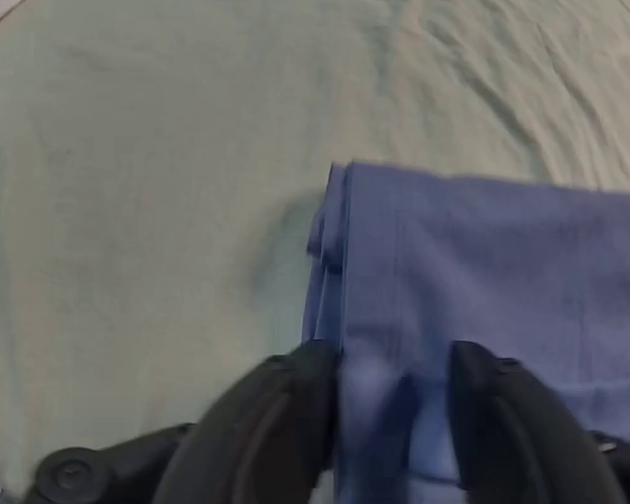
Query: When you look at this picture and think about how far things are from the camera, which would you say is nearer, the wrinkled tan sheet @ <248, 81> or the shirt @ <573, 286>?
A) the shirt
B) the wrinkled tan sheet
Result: A) the shirt
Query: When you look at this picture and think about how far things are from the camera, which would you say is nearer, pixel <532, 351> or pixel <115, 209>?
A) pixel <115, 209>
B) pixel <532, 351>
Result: B) pixel <532, 351>
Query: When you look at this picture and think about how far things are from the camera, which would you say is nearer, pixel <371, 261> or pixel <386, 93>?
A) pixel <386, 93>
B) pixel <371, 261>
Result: B) pixel <371, 261>
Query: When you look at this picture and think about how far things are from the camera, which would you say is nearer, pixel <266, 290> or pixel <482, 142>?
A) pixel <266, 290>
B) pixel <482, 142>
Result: A) pixel <266, 290>
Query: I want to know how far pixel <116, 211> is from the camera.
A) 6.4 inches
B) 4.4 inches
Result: A) 6.4 inches
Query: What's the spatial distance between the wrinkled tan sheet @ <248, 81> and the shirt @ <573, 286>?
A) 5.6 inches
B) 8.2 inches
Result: B) 8.2 inches
